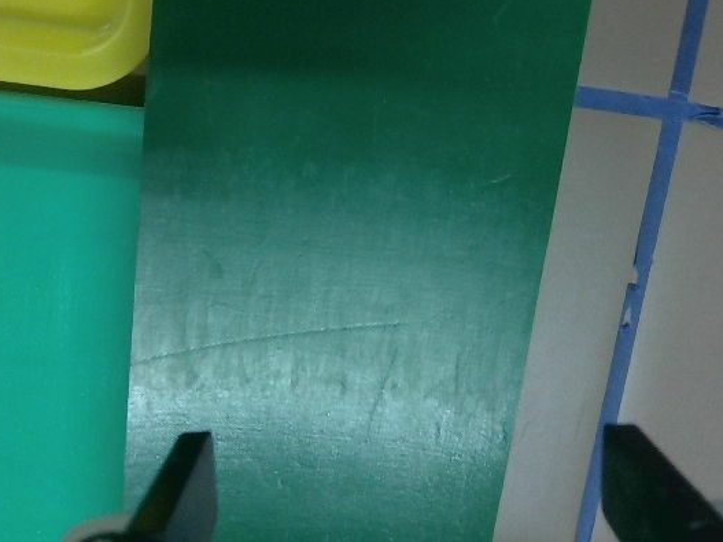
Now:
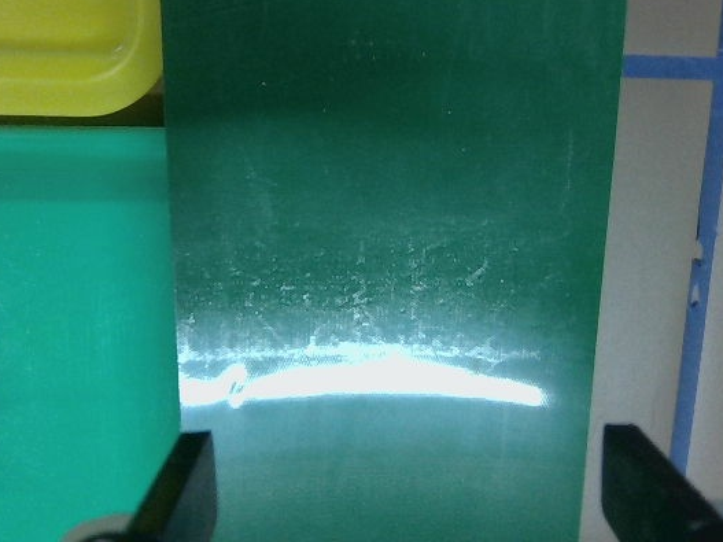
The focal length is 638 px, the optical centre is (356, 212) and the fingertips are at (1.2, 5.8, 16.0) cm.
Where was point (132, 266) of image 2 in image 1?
[97, 240]
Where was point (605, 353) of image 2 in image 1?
[539, 364]
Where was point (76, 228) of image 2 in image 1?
[46, 196]
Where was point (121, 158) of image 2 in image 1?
[98, 133]
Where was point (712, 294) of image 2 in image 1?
[643, 318]
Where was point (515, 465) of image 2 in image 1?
[440, 461]
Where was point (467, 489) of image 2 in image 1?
[395, 483]
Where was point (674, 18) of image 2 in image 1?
[632, 57]
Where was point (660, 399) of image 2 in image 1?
[586, 412]
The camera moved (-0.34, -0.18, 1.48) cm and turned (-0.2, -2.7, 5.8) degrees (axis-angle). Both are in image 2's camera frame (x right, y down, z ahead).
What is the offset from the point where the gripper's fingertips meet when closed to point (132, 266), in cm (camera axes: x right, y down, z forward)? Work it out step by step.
Match in image 1: (97, 240)
Lens distortion: small
Without the rotation = (97, 240) rotated by (0.2, 2.7, -5.8) degrees = (135, 261)
Parallax in y = 261 − 266 = -5 px, too small to triangulate
Estimated depth ≈ 28.4 cm
Right of the camera = (x − centre x) × depth / focal length = (132 − 356) × 28.4 / 638 = -10.0 cm
Down from the camera = (y − centre y) × depth / focal length = (266 − 212) × 28.4 / 638 = 2.4 cm
Offset = (right, down, depth) − fingertips = (-10.0, 2.4, 28.4) − (1.2, 5.8, 16.0) = (-11.2, -3.4, 12.4) cm
Is that point where the fingertips would close? no
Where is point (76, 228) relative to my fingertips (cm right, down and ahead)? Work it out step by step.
Match in image 1: (46, 196)
Lens distortion: small
Without the rotation = (46, 196) rotated by (0.2, 2.7, -5.8) degrees = (82, 223)
Parallax in x = 82 − 76 = 6 px, too small to triangulate
Estimated depth ≈ 28.0 cm
Right of the camera = (x − centre x) × depth / focal length = (76 − 356) × 28.0 / 638 = -12.3 cm
Down from the camera = (y − centre y) × depth / focal length = (228 − 212) × 28.0 / 638 = 0.7 cm
Offset = (right, down, depth) − fingertips = (-12.3, 0.7, 28.0) − (1.2, 5.8, 16.0) = (-13.5, -5.1, 12.0) cm
Is that point where the fingertips would close? no
